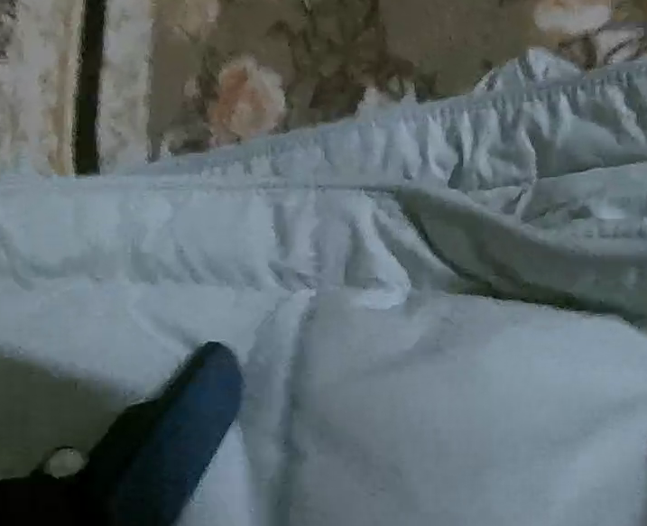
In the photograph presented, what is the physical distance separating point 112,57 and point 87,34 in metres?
0.021

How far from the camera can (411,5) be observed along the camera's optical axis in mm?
180

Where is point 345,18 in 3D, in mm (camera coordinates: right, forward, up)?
(5, 188, 87)

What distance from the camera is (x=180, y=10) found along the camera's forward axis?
0.209 metres

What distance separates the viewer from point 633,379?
103mm

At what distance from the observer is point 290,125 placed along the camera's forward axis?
0.650 feet

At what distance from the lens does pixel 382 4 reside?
18.3 centimetres

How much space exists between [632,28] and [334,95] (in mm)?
108

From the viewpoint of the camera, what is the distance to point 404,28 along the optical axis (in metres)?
0.182

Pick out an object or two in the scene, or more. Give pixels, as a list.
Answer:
- garment (464, 484)

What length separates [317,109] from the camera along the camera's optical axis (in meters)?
0.195

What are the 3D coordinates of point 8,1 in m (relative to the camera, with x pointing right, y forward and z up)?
(-0.176, 0.238, 0.125)

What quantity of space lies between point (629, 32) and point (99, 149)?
214 mm

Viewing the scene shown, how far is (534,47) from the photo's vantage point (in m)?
0.168

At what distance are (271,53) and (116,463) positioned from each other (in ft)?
0.529
